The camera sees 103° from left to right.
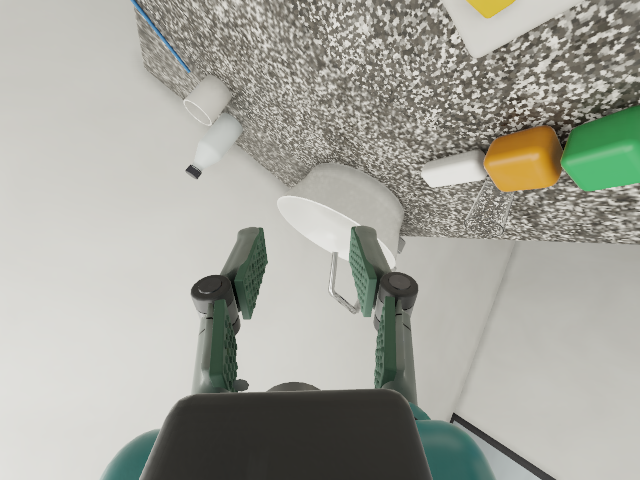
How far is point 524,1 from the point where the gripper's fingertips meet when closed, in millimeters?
235

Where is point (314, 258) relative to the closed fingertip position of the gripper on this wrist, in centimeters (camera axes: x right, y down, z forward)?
(-1.5, 6.2, 85.2)

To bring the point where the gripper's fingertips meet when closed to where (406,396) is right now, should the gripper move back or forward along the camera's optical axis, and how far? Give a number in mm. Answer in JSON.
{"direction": "back", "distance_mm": 63}

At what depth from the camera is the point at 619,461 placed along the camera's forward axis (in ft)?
3.339

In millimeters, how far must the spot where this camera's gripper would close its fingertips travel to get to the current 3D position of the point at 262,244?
25

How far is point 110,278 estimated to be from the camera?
2.222 ft

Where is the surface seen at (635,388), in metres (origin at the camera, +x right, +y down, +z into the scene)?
(1.344, 0.633, 1.087)

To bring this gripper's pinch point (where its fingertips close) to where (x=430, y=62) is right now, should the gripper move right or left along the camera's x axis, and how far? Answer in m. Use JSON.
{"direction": "right", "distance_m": 0.143}

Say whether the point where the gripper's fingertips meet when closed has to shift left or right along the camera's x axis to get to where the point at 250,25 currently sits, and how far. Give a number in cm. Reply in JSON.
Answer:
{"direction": "left", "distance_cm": 10.3}

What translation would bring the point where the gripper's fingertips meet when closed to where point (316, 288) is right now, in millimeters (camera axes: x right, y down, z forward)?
(-7, 180, 862)

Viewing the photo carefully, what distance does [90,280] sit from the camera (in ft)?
2.156

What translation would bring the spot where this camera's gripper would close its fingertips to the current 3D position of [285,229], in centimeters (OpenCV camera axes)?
(-11.8, -4.8, 78.6)

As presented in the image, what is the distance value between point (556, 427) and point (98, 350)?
185.3cm

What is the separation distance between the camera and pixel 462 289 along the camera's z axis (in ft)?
4.914

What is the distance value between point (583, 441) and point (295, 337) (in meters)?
1.346

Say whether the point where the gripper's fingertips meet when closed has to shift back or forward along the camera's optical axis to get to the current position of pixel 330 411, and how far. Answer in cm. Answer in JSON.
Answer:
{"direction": "back", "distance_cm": 10.5}

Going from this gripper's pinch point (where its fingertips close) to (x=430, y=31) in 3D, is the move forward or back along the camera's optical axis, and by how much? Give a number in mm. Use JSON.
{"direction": "forward", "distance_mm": 151}

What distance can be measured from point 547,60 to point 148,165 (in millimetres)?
839

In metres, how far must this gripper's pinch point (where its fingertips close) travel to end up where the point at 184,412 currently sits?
0.106

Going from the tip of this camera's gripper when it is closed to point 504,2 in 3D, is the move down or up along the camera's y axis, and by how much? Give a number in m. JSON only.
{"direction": "up", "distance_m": 0.175}
